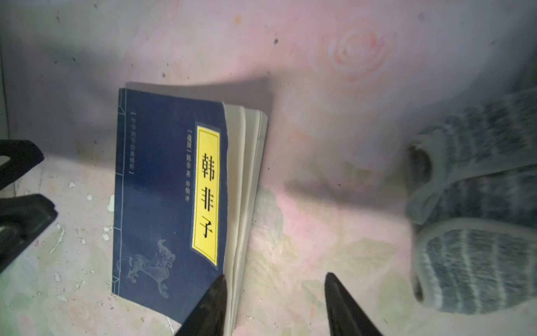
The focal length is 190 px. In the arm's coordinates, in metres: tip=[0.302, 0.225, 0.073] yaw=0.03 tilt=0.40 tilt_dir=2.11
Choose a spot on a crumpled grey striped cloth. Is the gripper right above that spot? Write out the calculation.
Crumpled grey striped cloth: pixel (477, 261)
Going straight down, the gripper lands at: (285, 228)
Offset right in the image ~ 0.122 m
Offset up in the image ~ -0.004 m
Image right, in the arm's axes = (cos(yaw), sin(yaw)) = (cos(0.03), sin(0.03)) = (1.000, 0.030)
Image up, in the arm's axes = (-sin(yaw), cos(yaw)) = (-0.030, 1.000)
Move = offset right * image right + offset up * image up = 0.122 * (1.000, 0.030) + (-0.004) * (-0.030, 1.000) = (0.122, 0.000) m
Target = tip + move = (0.302, 0.225) + (0.122, 0.000) = (0.424, 0.225) m
Distance to move = sqrt(0.122**2 + 0.000**2) = 0.122 m
Lined up (within 0.02 m)? 0.122 >= 0.02, so no
